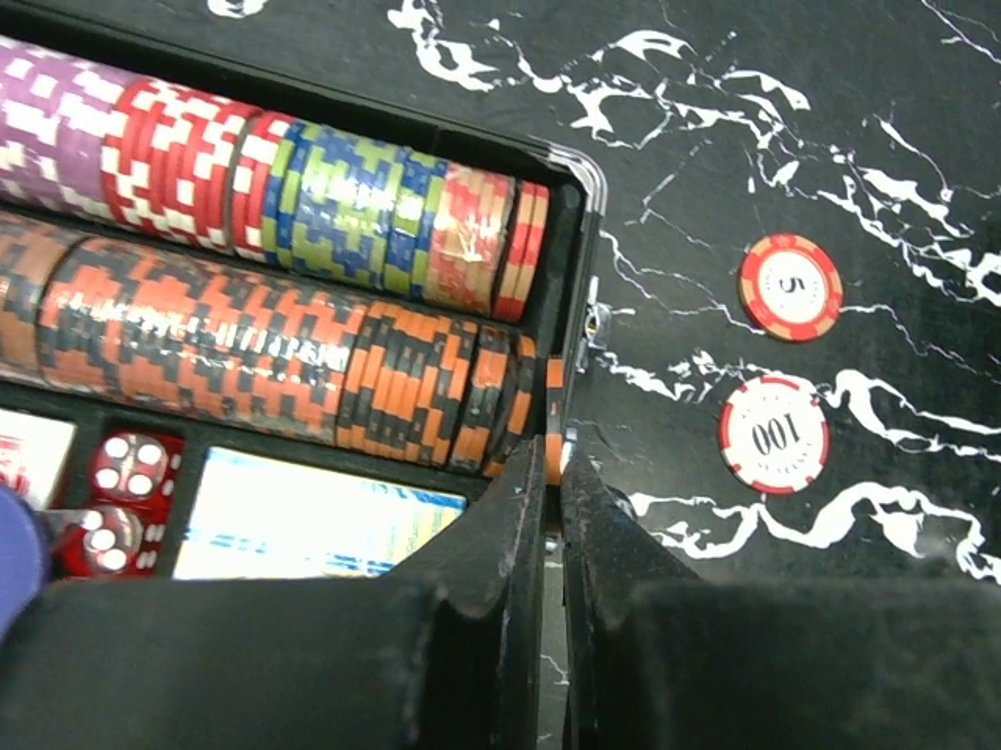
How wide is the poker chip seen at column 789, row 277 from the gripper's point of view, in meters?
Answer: 0.040 meters
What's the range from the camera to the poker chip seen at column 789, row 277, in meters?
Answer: 0.242 meters
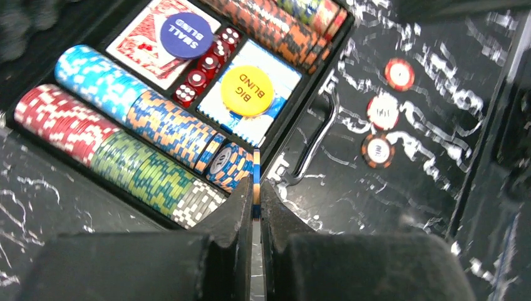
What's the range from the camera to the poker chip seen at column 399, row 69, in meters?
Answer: 0.332 meters
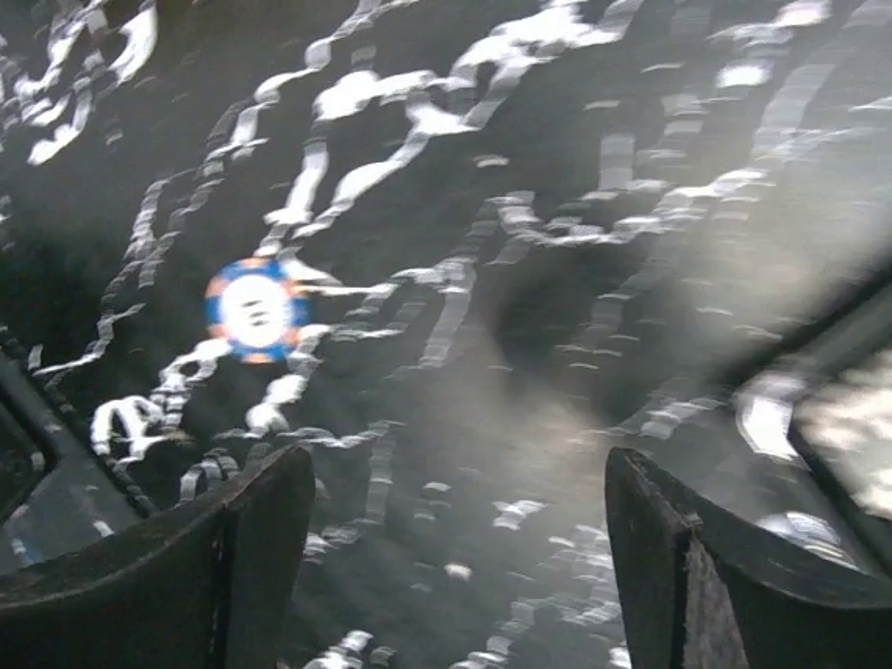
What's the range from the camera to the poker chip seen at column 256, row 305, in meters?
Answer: 0.261 meters
